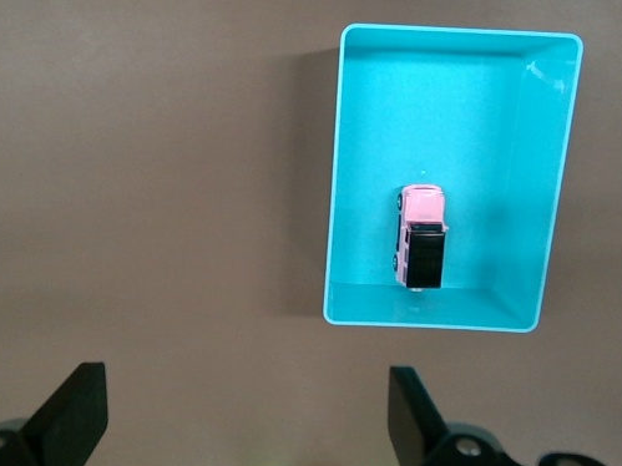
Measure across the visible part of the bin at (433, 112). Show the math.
Physical size ≈ 25.5 cm
Edges: (332, 171), (559, 186)
Size in the image = √((559 − 332)² + (186 − 171)²) = 227 px
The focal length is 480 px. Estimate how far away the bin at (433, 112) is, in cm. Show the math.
Depth = focal length × physical size ÷ size in the image = 480 × 25.5 ÷ 227 = 53.9 cm
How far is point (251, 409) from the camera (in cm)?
67.8
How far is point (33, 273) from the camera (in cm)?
64.2
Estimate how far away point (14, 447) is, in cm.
10.6
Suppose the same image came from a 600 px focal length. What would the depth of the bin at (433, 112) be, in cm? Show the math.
Depth = focal length × physical size ÷ size in the image = 600 × 25.5 ÷ 227 = 67.4 cm
